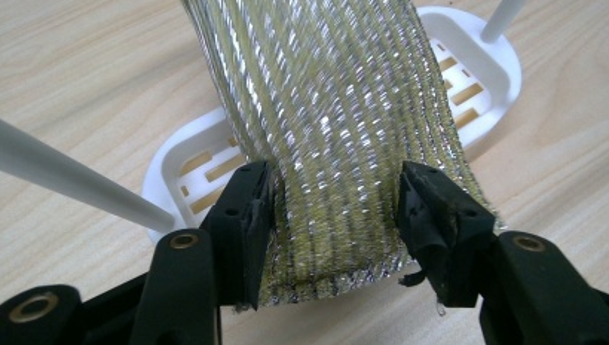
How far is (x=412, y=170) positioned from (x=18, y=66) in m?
0.203

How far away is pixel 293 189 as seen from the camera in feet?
0.304

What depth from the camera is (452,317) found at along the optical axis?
12.9cm

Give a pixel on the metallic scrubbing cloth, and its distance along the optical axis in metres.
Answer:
(342, 119), 0.101 metres

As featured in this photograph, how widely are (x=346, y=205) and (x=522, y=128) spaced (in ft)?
0.384

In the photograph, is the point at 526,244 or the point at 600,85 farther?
the point at 600,85

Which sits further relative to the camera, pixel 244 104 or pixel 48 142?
pixel 48 142

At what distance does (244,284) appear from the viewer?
7.0cm

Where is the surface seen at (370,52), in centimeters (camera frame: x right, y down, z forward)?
(2.2, -4.0, 10.7)

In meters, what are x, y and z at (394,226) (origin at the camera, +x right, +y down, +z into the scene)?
(0.026, 0.016, 0.094)

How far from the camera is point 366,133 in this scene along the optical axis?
0.315 ft

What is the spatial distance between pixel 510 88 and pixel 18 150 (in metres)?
0.159

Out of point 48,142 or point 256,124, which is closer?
point 256,124

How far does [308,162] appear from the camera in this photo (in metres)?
0.093

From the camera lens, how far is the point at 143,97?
0.162 metres

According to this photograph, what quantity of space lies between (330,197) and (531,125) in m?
0.124

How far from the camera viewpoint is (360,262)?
102 mm

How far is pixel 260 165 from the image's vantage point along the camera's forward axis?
9.1 cm
